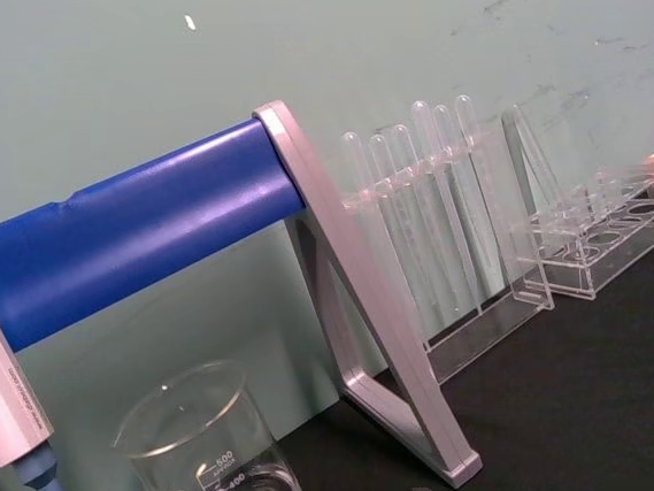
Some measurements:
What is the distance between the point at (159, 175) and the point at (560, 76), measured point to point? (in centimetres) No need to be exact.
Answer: Best guess: 56 cm.
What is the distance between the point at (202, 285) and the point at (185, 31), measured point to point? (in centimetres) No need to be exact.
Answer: Best guess: 24 cm.
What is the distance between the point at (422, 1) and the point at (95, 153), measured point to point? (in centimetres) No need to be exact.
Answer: Best guess: 39 cm.
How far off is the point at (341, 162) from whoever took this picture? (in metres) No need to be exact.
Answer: The point at (341, 162) sits about 0.49 m away.
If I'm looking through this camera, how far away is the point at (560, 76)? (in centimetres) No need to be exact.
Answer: I'd estimate 60 cm.
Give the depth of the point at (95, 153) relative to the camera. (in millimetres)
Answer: I'd estimate 393 mm.
